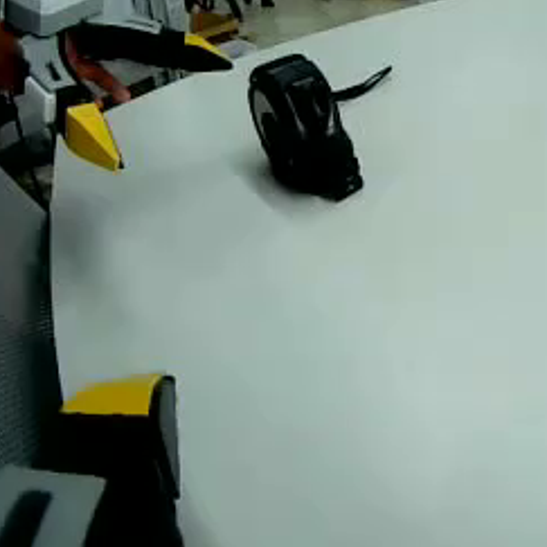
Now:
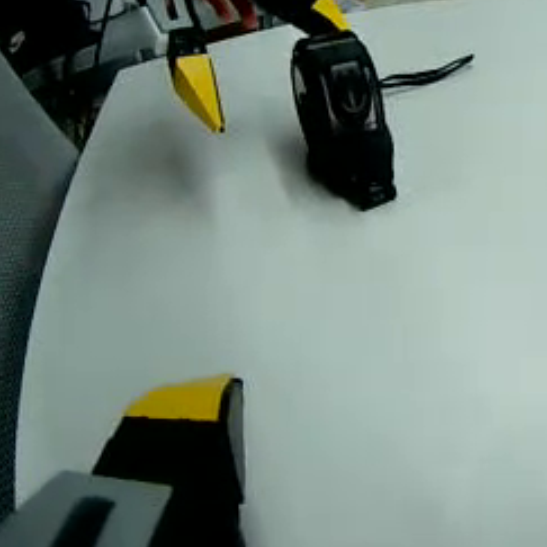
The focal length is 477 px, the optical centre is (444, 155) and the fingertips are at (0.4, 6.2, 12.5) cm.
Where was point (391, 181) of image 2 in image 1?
[358, 173]
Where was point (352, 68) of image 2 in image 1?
[311, 82]
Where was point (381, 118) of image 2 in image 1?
[338, 123]
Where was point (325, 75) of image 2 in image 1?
[289, 92]
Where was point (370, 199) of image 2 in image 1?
[345, 189]
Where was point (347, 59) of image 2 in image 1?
[305, 76]
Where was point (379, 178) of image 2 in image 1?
[350, 170]
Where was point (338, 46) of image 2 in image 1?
[294, 66]
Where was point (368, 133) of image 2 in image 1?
[329, 138]
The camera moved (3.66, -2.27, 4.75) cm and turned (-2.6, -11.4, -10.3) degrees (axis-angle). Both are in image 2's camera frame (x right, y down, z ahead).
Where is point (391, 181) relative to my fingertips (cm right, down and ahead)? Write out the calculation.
Match in image 1: (358, 173)
Lens distortion: small
Corrected for the turn = (358, 173) rotated by (2.6, 11.4, 10.3) degrees = (453, 144)
Parallax in x = 453 - 391 = 62 px
Pixels from centre = 453 - 444 = 9 px
Depth = (focal length * move right - pixels from centre * move ahead) / parallax = (477 * 3.66 - 9 * 4.75) / 62 = (1745.82 - 42.75) / 62 = 1703.07 / 62 = 27.5 cm
Right of the camera = (x - centre x) * depth / focal length = (391 - 444) * 27.5 / 477 = -3.1 cm
Down from the camera = (y - centre y) * depth / focal length = (181 - 155) * 27.5 / 477 = 1.5 cm
From the fingertips = (right, down, depth) - fingertips = (-3.1, 1.5, 27.5) - (0.4, 6.2, 12.5) = (-3.5, -4.7, 15.0) cm
Would the fingertips close on that exact spot? no
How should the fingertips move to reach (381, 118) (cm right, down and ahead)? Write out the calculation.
Match in image 1: (338, 123)
Lens distortion: small
Corrected for the turn = (338, 123) rotated by (2.6, 11.4, 10.3) degrees = (443, 92)
Parallax in x = 443 - 381 = 62 px
Pixels from centre = 443 - 444 = -1 px
Depth = (focal length * move right - pixels from centre * move ahead) / parallax = (477 * 3.66 - (-1) * 4.75) / 62 = (1745.82 - (-4.75)) / 62 = 1750.57 / 62 = 28.2 cm
Right of the camera = (x - centre x) * depth / focal length = (381 - 444) * 28.2 / 477 = -3.7 cm
Down from the camera = (y - centre y) * depth / focal length = (118 - 155) * 28.2 / 477 = -2.2 cm
From the fingertips = (right, down, depth) - fingertips = (-3.7, -2.2, 28.2) - (0.4, 6.2, 12.5) = (-4.1, -8.4, 15.7) cm
Would the fingertips close on that exact spot? no
